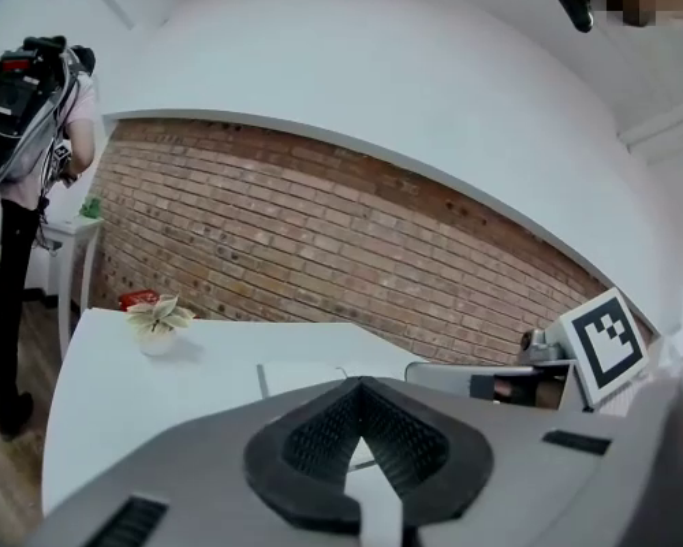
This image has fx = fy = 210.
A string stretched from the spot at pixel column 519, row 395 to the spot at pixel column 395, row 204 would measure 0.835m.
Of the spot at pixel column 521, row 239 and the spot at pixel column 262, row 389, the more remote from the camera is the spot at pixel column 521, row 239.
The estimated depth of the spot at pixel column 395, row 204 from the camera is 0.839m.
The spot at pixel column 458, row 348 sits 0.834m from the camera.
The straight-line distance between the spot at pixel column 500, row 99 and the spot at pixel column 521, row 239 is 0.735m.
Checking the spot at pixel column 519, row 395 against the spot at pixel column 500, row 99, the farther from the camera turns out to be the spot at pixel column 500, row 99.
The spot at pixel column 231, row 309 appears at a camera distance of 0.862m.
